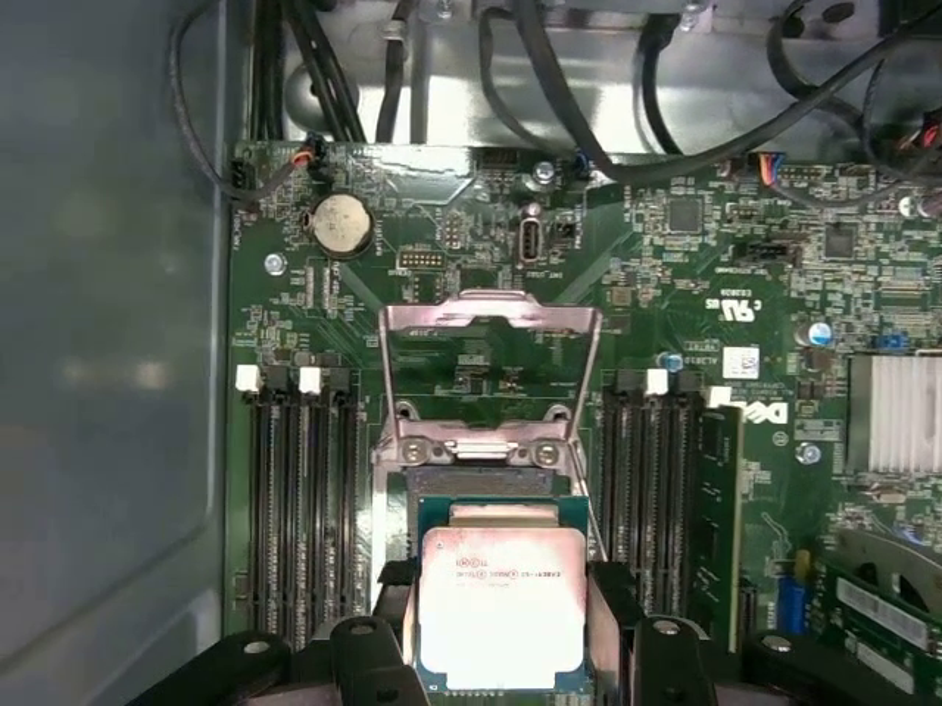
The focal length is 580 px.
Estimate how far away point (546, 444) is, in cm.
20.5
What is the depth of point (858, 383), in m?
0.21
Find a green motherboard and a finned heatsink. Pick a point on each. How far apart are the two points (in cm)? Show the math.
Green motherboard: at (714, 278), depth ≈ 21.3 cm
Finned heatsink: at (894, 440), depth ≈ 20.5 cm
Difference across the image ≈ 8.5 cm
Depth difference = 21.3 − 20.5 = 0.8 cm
Distance = √(difference across the image² + depth difference²) = √(8.5² + 0.8²) = 8.5 cm
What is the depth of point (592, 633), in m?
0.14
